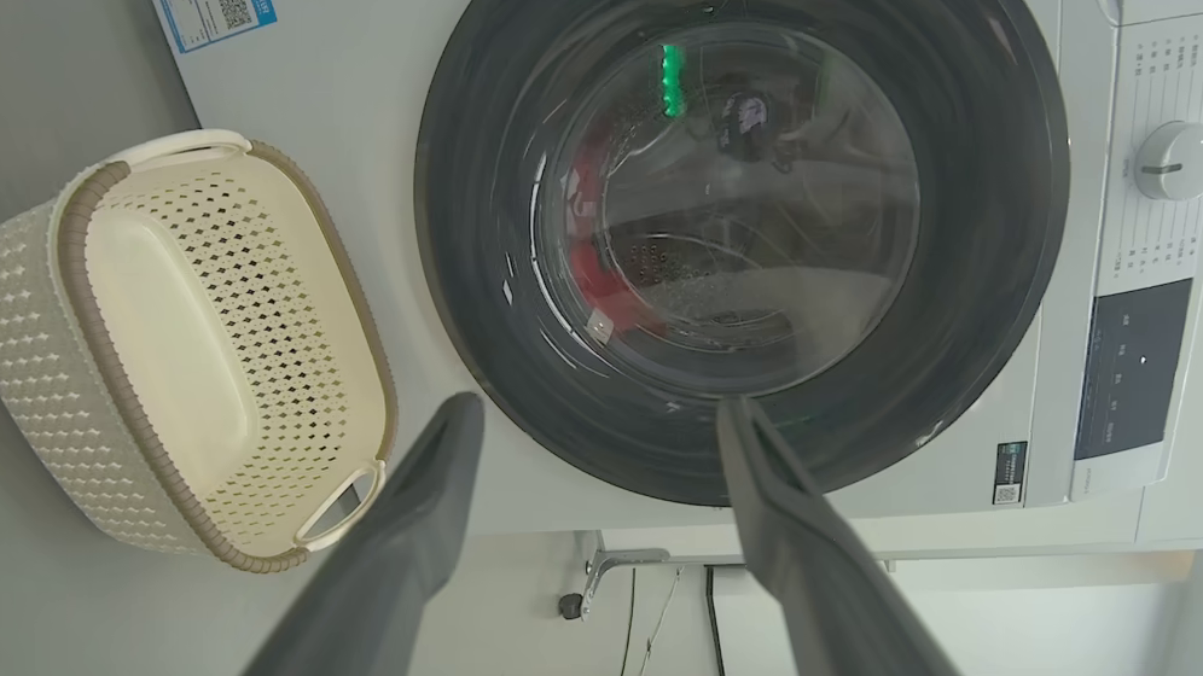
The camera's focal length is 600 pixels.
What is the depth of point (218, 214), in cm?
46.3
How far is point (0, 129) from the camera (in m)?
0.391
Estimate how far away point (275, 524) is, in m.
0.461
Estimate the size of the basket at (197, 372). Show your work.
Actual size ~ 28.2 cm
Edge pixels: (91, 167), (297, 564)
Apparent size = sqrt((297 - 91)**2 + (564 - 167)**2) = 447 px
